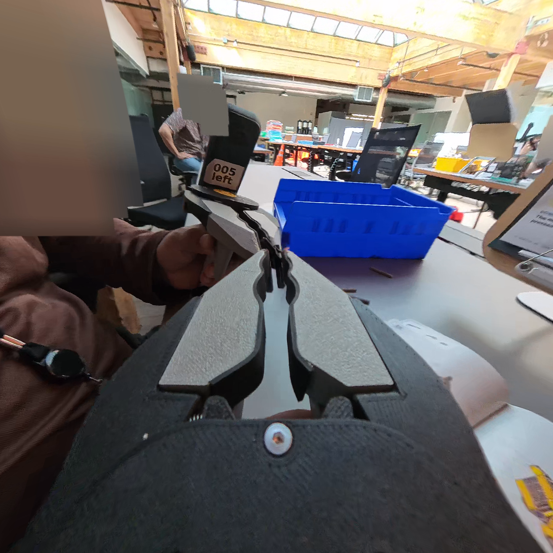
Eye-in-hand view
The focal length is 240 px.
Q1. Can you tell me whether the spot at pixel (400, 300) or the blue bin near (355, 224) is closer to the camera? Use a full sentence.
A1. From the camera's viewpoint, the closer of the spot at pixel (400, 300) and the blue bin near (355, 224) is the spot at pixel (400, 300).

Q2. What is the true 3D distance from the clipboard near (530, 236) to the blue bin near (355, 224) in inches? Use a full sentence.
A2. As the crow flies, the clipboard near (530, 236) to the blue bin near (355, 224) is 9 inches.

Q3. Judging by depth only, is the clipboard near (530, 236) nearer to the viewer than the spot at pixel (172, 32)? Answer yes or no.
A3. Yes

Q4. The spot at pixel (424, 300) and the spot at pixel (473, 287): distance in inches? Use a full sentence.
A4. The distance of the spot at pixel (424, 300) from the spot at pixel (473, 287) is about 4 inches.

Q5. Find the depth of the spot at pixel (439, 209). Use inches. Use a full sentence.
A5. The scene depth at the spot at pixel (439, 209) is 16 inches.

